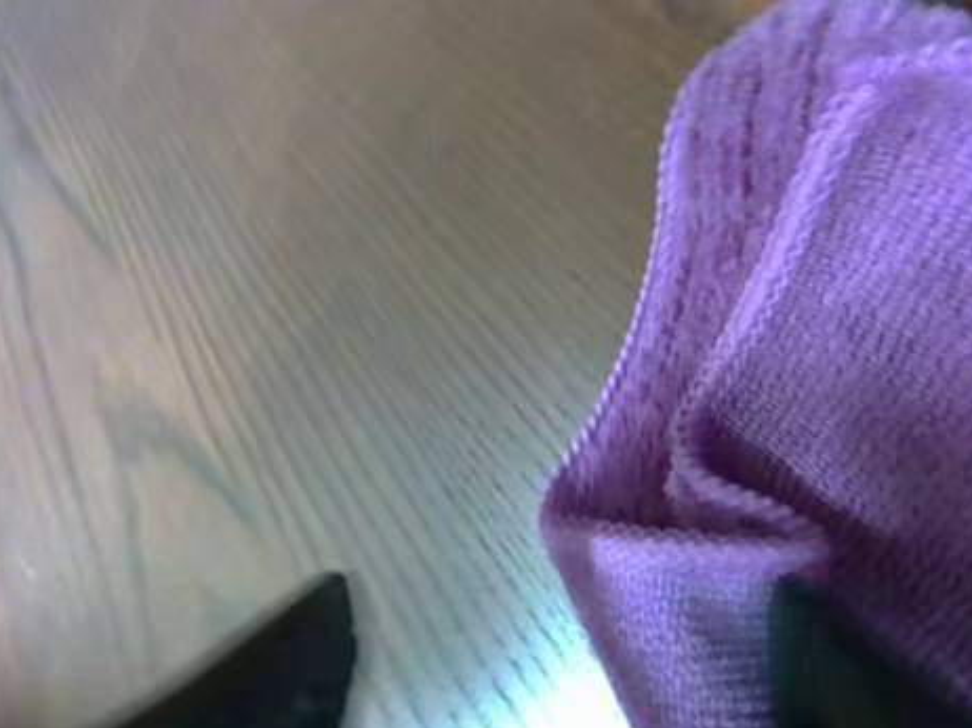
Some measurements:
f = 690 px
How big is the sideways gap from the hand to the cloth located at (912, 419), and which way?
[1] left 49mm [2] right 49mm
2
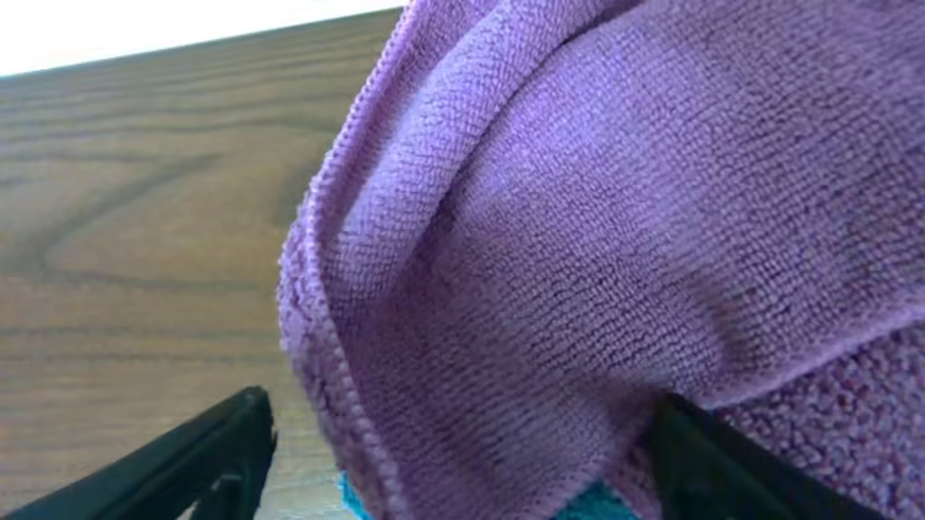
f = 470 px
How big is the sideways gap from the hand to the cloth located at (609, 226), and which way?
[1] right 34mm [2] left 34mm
1
